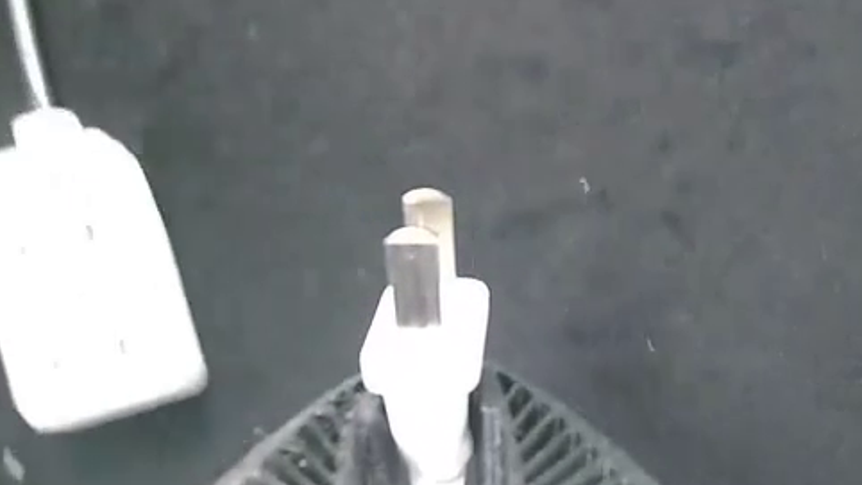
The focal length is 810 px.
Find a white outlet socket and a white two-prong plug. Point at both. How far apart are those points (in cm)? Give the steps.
White outlet socket: pixel (81, 289), depth ~ 15.0 cm
White two-prong plug: pixel (426, 340), depth ~ 11.3 cm
Gap in the image plane ~ 6.7 cm
Depth gap = 15.0 - 11.3 = 3.7 cm
Straight-line distance = sqrt(gap in the image plane**2 + depth gap**2) = sqrt(6.7**2 + 3.7**2) = 7.7 cm
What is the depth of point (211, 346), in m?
0.17
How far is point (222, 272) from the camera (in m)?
0.17
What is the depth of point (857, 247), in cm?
18.5
